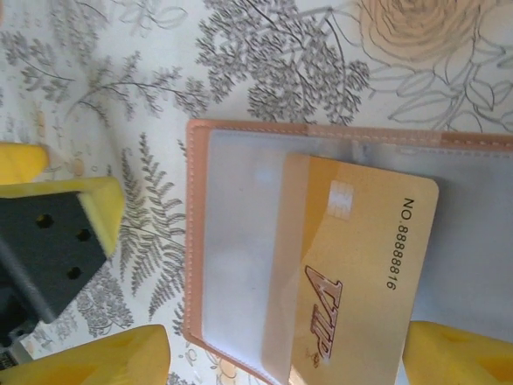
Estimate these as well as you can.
Facing the same way as the lens, would the card holder near (488, 283) be off to your left or right?
[1] left
[2] right
Answer: 2
Which side of the card holder near (488, 283) do I nudge, right or left, so it ends up closer to the middle of the image?
[1] left
[2] right
Answer: 2
A person stands in front of the camera, facing it. Which of their hands, right or left, is farther from the thin tan credit card near (365, 232)?
[1] left
[2] right
Answer: 2
To drag the thin tan credit card near (365, 232) away from the centre of the photo, which way should it be pulled, left or right?
[1] left
[2] right
Answer: 2
